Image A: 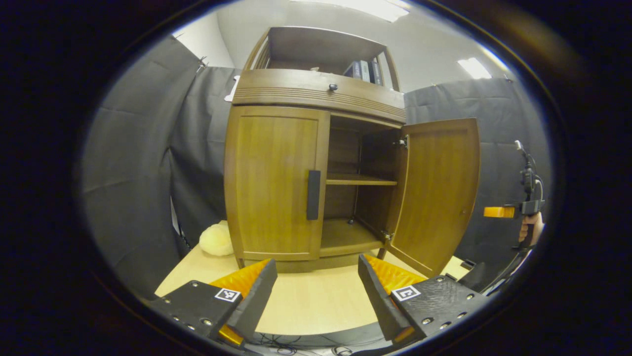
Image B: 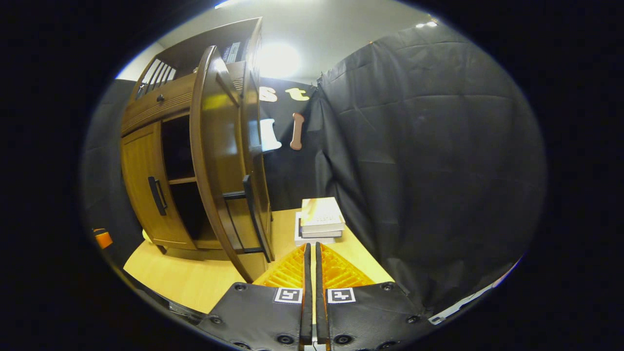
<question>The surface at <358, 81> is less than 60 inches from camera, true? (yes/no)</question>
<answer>yes</answer>
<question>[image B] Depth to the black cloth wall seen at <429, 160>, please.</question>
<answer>21.5 inches</answer>
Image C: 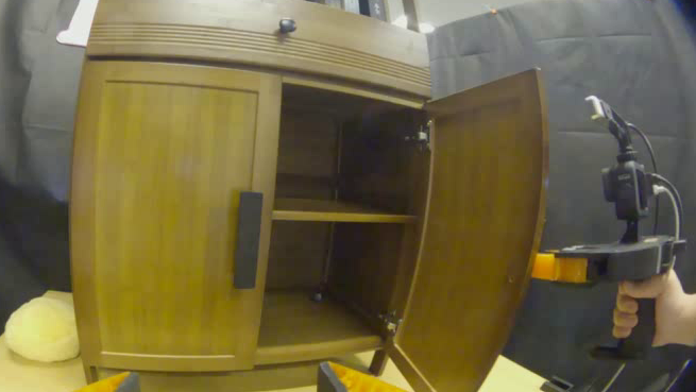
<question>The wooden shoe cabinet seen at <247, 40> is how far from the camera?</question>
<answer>17.3 inches</answer>
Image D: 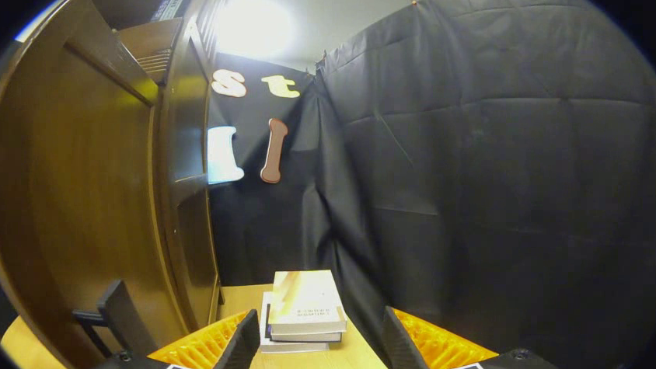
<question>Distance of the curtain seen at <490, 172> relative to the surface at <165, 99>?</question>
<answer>27.8 inches</answer>
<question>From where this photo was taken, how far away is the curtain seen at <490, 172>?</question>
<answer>22.0 inches</answer>
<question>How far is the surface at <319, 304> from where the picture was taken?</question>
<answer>19.6 inches</answer>
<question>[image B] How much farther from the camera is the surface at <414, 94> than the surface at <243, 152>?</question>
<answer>7.2 inches</answer>
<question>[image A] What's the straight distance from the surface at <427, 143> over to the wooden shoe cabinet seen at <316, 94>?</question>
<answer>15.7 inches</answer>
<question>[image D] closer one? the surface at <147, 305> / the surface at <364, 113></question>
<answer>the surface at <147, 305></answer>
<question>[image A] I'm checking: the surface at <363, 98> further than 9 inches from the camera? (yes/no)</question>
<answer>yes</answer>
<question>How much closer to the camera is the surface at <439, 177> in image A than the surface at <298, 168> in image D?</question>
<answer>34.6 inches</answer>
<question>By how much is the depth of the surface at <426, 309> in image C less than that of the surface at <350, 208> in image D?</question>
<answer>21.8 inches</answer>
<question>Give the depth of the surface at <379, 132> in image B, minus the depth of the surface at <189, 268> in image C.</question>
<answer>14.5 inches</answer>
